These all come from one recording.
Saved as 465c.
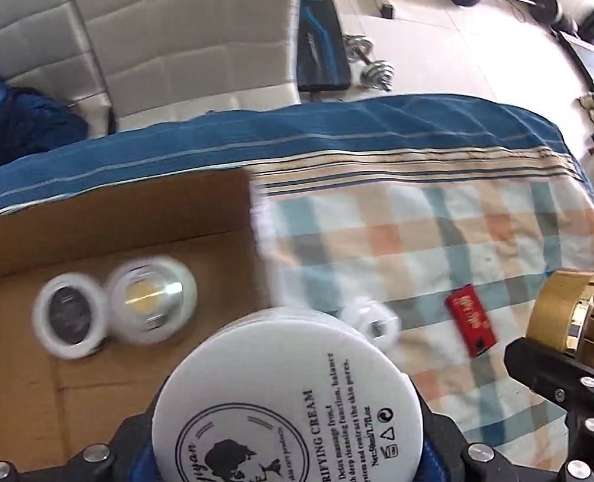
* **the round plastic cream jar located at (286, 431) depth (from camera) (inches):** 2.9
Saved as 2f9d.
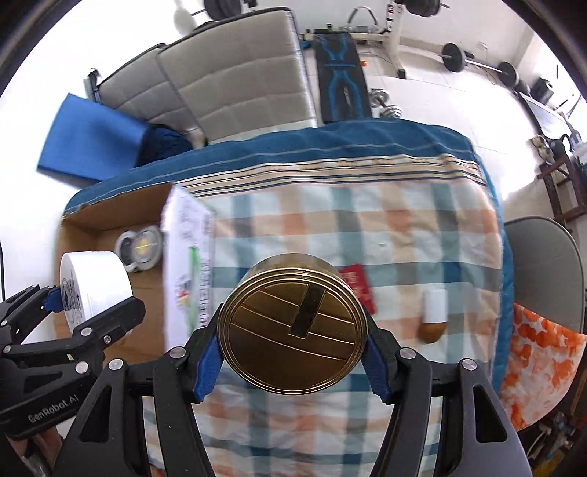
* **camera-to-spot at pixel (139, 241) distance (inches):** 10.8
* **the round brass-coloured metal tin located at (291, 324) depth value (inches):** 3.8
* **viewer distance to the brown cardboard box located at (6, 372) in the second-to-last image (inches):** 9.7
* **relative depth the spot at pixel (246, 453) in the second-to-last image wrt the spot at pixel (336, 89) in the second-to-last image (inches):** -45.0
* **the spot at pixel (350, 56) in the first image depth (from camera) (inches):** 50.0
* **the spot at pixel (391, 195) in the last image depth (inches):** 10.8
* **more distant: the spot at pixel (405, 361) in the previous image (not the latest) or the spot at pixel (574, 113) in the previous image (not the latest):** spot at pixel (574, 113) in the previous image (not the latest)
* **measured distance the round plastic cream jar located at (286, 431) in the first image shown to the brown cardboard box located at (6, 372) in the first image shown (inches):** 13.2
